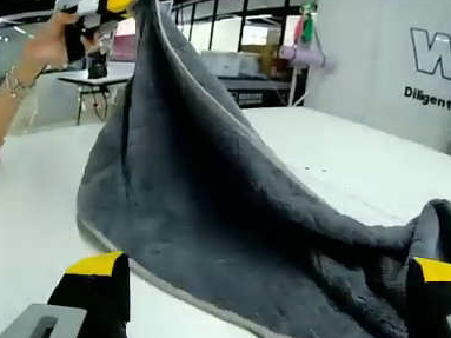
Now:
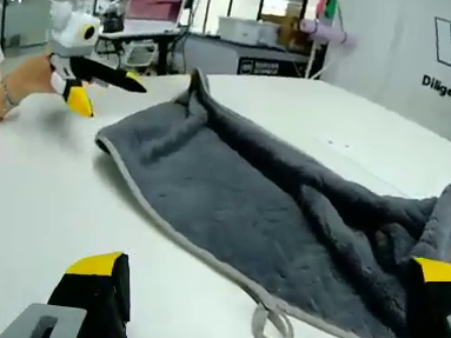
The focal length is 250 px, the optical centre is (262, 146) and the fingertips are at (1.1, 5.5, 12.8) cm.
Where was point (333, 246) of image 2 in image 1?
[325, 281]
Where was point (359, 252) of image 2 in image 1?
[350, 284]
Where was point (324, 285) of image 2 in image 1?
[323, 316]
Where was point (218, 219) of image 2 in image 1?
[213, 269]
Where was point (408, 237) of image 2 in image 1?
[393, 261]
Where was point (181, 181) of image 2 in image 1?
[171, 236]
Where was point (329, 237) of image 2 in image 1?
[320, 272]
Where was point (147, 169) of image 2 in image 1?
[137, 224]
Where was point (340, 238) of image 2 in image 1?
[331, 272]
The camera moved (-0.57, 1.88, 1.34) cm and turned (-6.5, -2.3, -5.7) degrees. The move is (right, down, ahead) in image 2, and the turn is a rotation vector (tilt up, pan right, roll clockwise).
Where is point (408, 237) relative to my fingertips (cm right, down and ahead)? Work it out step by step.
Same point in image 1: (393, 261)
Lens distortion: too large to triangulate
Depth ≈ 18.6 cm
Right of the camera ≈ 13.1 cm
Down from the camera ≈ 8.2 cm
Offset = (right, down, depth) − fingertips = (13.1, 8.2, 18.6) − (1.1, 5.5, 12.8) = (12.0, 2.7, 5.8) cm
Would closing now pinch that exact spot? no
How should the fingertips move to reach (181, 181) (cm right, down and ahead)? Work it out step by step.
Same point in image 1: (171, 236)
Lens distortion: too large to triangulate
Depth ≈ 25.0 cm
Right of the camera ≈ -8.4 cm
Down from the camera ≈ 3.7 cm
Offset = (right, down, depth) − fingertips = (-8.4, 3.7, 25.0) − (1.1, 5.5, 12.8) = (-9.5, -1.8, 12.2) cm
Would closing now pinch that exact spot? no
